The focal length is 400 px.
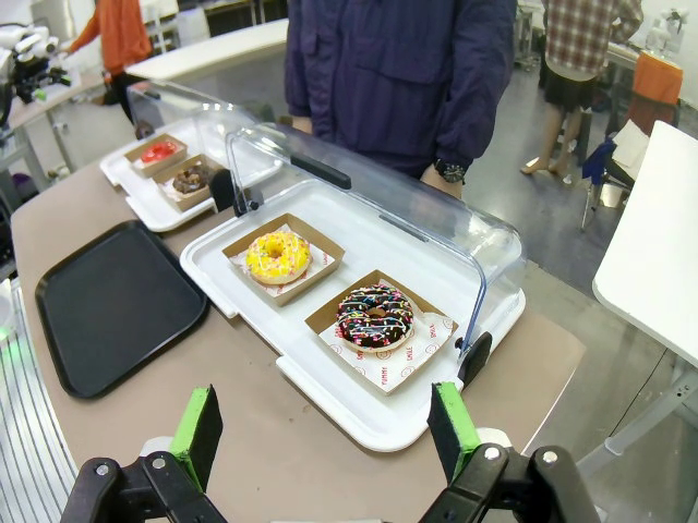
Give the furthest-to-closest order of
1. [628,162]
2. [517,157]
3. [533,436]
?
[517,157] → [628,162] → [533,436]

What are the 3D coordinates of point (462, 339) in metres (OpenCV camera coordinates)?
(0.121, 0.074, 0.404)

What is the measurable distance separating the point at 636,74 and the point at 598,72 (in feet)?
1.122

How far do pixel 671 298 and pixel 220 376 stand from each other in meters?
0.713

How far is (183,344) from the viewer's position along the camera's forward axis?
49.8 centimetres

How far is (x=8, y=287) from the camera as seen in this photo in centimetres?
72.8

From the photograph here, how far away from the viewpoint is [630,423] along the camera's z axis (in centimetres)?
67.3

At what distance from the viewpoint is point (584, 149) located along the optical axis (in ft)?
7.934

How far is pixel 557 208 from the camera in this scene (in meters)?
2.167

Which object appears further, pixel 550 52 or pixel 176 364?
pixel 550 52

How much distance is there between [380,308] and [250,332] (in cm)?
17.7

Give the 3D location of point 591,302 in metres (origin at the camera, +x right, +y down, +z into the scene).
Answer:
(1.158, 0.157, 1.633)

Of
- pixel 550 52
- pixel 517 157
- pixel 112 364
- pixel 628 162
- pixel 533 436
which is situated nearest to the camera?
pixel 533 436

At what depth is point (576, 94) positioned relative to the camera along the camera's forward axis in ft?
6.212

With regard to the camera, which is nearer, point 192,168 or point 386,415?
point 386,415

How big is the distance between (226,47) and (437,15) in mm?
1708

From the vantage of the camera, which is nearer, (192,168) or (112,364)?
(112,364)

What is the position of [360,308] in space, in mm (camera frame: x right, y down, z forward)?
(13, 48, 477)

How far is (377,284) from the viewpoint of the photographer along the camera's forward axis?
1.690ft

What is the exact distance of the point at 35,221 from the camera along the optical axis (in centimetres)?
75.1

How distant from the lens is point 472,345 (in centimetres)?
40.0

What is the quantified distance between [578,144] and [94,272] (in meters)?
2.900

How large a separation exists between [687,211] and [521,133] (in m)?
2.506
